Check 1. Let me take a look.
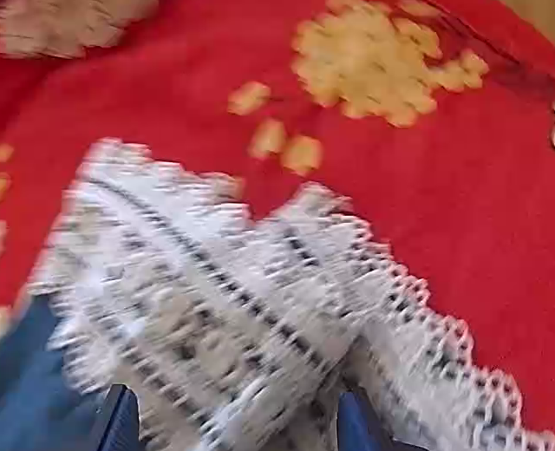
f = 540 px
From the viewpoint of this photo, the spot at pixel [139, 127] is 28.5cm away.
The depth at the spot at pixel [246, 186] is 20.5cm.
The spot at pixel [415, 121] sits 18.1cm from the camera.
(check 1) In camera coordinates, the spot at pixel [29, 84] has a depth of 41.3cm.
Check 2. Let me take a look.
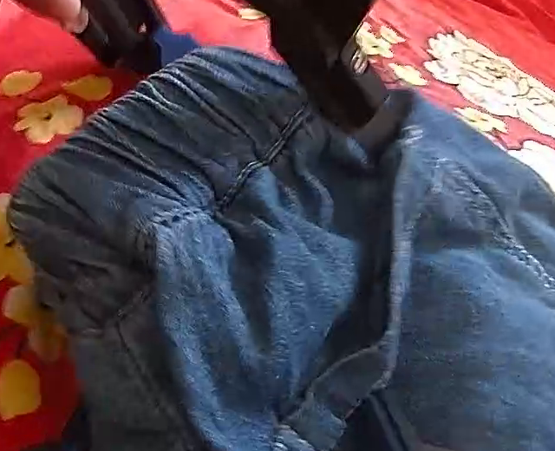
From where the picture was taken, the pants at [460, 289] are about 12.7cm away.
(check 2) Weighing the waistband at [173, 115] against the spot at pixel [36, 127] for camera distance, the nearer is the waistband at [173, 115].
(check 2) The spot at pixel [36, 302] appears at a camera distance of 12.1cm.
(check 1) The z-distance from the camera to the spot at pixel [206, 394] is 12.6cm.
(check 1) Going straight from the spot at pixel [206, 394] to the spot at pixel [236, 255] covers 3.8cm.
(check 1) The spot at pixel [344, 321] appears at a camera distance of 12.5cm.
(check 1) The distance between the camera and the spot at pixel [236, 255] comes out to 14.3cm.
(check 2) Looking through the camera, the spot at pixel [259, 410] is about 8.9cm away.
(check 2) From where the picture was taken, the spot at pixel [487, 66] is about 32.7cm away.
